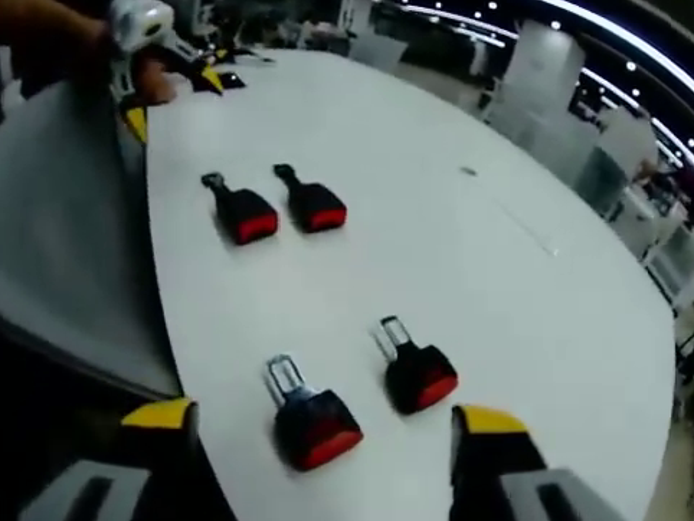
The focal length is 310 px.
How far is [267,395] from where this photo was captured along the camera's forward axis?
20.9 cm

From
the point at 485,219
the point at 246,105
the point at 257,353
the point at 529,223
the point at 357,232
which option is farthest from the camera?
the point at 246,105

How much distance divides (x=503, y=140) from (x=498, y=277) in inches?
34.08

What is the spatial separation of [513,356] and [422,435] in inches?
5.95

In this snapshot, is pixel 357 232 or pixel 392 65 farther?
pixel 392 65

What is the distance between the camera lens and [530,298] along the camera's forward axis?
14.52 inches

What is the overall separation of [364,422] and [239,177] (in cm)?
34.6

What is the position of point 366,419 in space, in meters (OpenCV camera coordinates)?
(0.018, 0.123, 0.214)

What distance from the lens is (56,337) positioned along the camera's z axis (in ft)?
0.332

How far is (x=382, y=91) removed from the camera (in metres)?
0.996

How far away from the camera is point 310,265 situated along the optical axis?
1.025ft

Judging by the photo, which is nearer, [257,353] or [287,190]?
[257,353]

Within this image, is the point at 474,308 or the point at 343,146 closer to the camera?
the point at 474,308

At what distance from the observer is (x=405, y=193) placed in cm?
46.5

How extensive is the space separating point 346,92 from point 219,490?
98.5cm

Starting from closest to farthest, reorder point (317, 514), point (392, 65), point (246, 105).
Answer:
point (317, 514), point (246, 105), point (392, 65)

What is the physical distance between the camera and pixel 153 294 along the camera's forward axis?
25.7 centimetres

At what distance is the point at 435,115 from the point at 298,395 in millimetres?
979

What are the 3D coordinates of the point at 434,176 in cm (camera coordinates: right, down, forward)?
(16.5, -15.7, 54.2)

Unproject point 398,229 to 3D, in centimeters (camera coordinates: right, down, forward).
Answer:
(6.7, -4.0, 39.3)

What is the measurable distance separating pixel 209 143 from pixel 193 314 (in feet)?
1.139

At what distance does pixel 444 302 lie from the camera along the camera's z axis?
32.1 cm

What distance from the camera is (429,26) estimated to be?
3.580m
